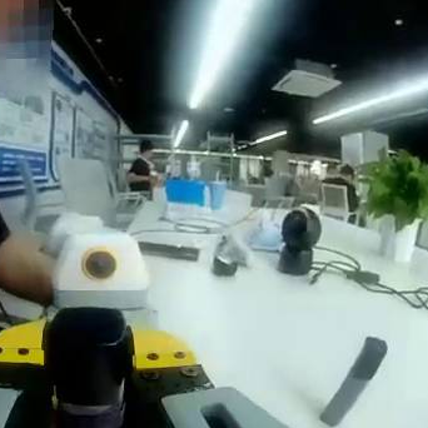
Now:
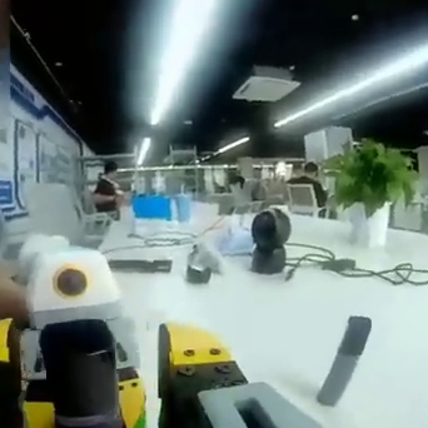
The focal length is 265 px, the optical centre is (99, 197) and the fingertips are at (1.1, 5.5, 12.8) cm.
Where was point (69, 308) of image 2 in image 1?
[95, 291]
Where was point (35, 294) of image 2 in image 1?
[63, 273]
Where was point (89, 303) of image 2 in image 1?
[116, 288]
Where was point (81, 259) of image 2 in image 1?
[112, 242]
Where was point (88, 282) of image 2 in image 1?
[117, 266]
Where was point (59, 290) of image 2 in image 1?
[87, 272]
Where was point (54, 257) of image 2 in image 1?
[85, 238]
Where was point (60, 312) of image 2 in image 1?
[86, 293]
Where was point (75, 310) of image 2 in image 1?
[102, 294]
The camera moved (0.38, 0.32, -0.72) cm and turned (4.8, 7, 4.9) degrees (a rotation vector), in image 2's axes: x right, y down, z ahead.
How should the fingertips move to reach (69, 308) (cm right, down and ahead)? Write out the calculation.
In image 1: (95, 291)
Lens distortion: too large to triangulate
Estimated depth ≈ 19.0 cm
Right of the camera ≈ -2.3 cm
Down from the camera ≈ 8.5 cm
Offset = (right, down, depth) − fingertips = (-2.3, 8.5, 19.0) − (1.1, 5.5, 12.8) = (-3.4, 3.0, 6.2) cm
If I closed now, would that point be between the fingertips? no
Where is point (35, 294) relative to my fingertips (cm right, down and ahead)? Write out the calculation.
In image 1: (63, 273)
Lens distortion: too large to triangulate
Estimated depth ≈ 18.4 cm
Right of the camera ≈ -4.7 cm
Down from the camera ≈ 7.2 cm
Offset = (right, down, depth) − fingertips = (-4.7, 7.2, 18.4) − (1.1, 5.5, 12.8) = (-5.8, 1.7, 5.6) cm
If I closed now, would that point be between the fingertips? no
